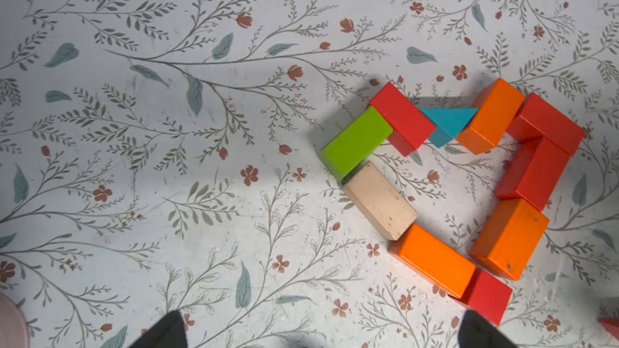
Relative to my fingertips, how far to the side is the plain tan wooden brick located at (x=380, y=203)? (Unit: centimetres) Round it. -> right 5
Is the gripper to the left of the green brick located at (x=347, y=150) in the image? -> Yes.
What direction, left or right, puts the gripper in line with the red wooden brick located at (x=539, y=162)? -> right
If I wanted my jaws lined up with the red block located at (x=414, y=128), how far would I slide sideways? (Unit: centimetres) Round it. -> right 8
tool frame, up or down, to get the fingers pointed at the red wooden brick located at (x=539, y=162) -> down
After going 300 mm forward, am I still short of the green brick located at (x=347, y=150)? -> No.
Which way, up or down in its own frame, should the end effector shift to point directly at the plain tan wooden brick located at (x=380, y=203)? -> down
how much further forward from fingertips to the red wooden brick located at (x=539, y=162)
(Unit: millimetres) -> 161
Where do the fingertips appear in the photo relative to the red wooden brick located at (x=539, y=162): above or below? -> Below.
